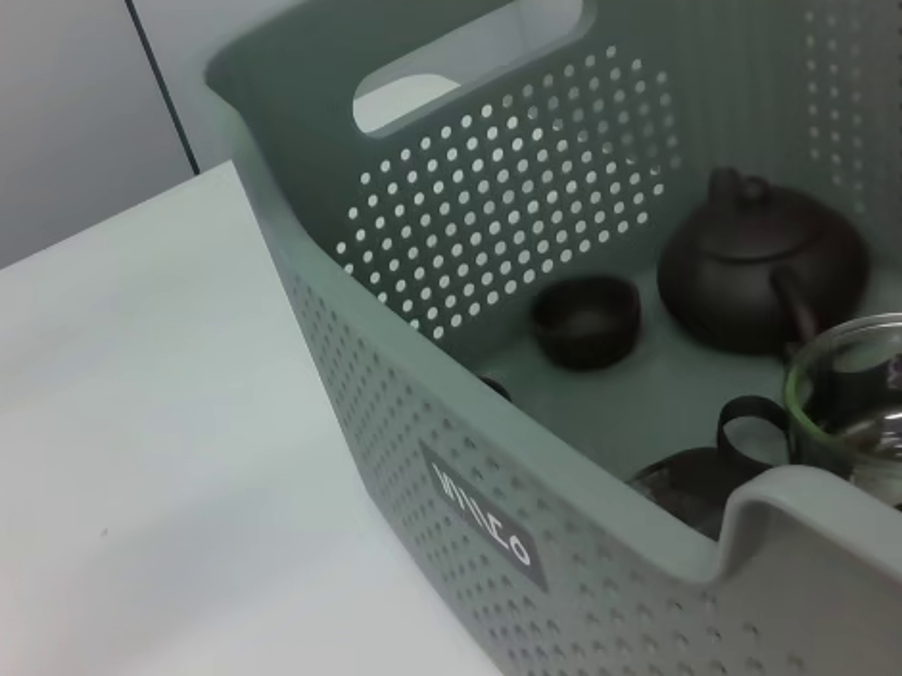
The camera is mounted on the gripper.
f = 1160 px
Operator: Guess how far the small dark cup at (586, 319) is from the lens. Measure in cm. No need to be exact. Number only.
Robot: 51
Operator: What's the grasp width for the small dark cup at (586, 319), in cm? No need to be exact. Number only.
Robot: 5
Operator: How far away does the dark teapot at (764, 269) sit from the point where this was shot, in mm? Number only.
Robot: 462
